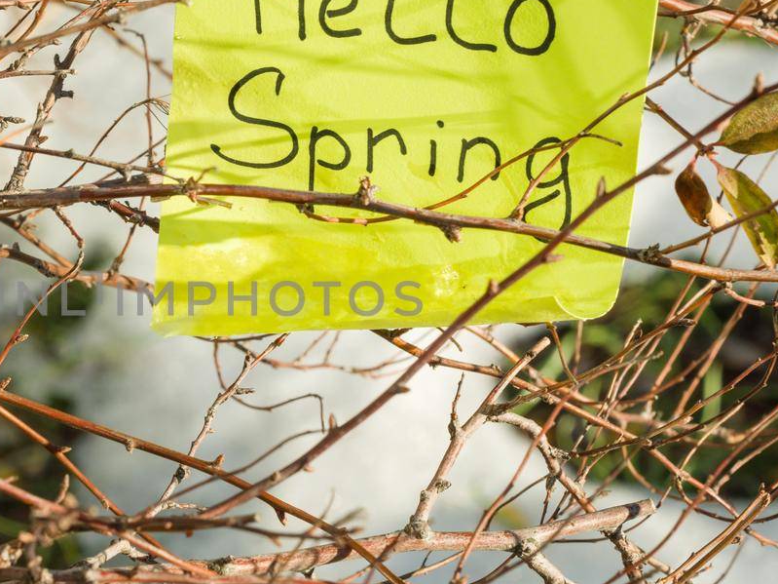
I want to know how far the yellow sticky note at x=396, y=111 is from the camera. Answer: Approx. 24.8 cm.
